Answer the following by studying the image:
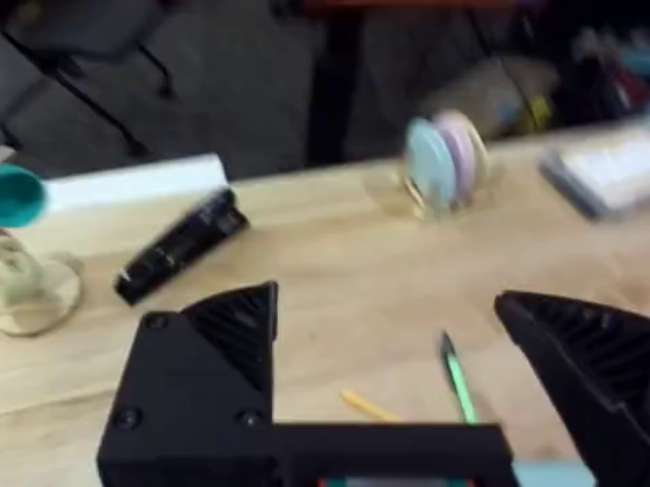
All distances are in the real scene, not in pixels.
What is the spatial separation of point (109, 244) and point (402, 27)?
2393 millimetres

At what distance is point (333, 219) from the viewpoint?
2.113 feet

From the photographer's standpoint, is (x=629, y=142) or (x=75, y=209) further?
(x=629, y=142)

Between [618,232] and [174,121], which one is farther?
[174,121]

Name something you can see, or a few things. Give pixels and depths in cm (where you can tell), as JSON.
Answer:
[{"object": "black stapler", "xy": [182, 244], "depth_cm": 57.4}, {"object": "green pen", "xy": [458, 379], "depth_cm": 52.2}, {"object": "yellow pen", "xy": [364, 405], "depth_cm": 49.9}, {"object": "bag", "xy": [554, 475]}]

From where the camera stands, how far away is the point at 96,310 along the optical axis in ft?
1.75

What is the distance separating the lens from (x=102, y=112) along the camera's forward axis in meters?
1.85

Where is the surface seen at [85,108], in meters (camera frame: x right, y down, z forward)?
(-1.035, -0.584, 2.059)

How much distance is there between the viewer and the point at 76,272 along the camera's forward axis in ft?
1.82

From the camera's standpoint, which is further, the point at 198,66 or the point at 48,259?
the point at 198,66

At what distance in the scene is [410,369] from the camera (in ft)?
1.73

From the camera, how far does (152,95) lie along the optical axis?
7.019 feet

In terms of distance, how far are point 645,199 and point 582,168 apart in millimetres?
98

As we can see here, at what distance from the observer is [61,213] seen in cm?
61.4

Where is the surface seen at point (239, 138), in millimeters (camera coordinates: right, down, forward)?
(-356, -432, 2013)

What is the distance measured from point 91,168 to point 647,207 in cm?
178.1

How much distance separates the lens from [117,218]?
617mm

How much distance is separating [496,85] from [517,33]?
0.47 meters
